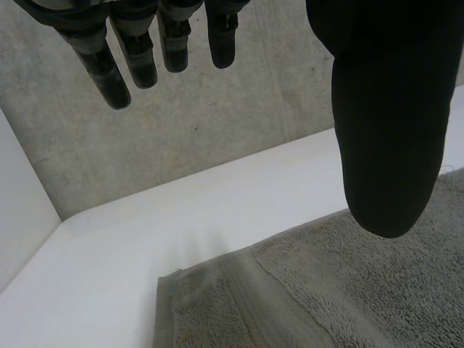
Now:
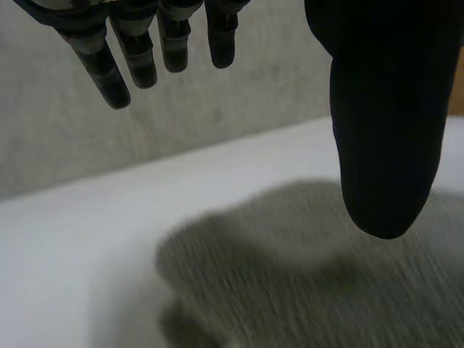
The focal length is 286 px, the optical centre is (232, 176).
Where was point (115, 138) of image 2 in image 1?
[269, 119]
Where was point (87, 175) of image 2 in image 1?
[246, 152]
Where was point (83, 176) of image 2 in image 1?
[244, 153]
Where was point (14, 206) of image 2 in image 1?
[199, 179]
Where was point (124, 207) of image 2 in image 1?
[297, 177]
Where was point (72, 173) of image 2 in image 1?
[236, 151]
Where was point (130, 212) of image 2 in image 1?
[307, 181]
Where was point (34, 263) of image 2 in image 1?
[247, 219]
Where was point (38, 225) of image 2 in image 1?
[230, 192]
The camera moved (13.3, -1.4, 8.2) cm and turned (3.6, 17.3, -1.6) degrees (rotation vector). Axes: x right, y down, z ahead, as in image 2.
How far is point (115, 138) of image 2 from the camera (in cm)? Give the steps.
Match in image 1: (269, 119)
Lens distortion: small
Corrected for the turn = (269, 119) rotated by (-3.6, -17.3, 1.6) degrees = (183, 137)
Shift in x = 183 - 115 = 68 px
Pixels from centre = 183 - 232 = -49 px
Depth = (focal length · move right - pixels from centre · move ahead) / shift = (286 · 13.3 - (-49) · 8.2) / 68 = (3803.8 - (-401.8)) / 68 = 4205.6 / 68 = 61.8 cm
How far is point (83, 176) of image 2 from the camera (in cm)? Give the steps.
Match in image 1: (244, 153)
Lens distortion: small
Corrected for the turn = (244, 153) rotated by (-3.6, -17.3, 1.6) degrees = (156, 170)
Shift in x = 156 - 83 = 73 px
Pixels from centre = 156 - 232 = -76 px
Depth = (focal length · move right - pixels from centre · move ahead) / shift = (286 · 13.3 - (-76) · 8.2) / 73 = (3803.8 - (-623.2)) / 73 = 4427 / 73 = 60.6 cm
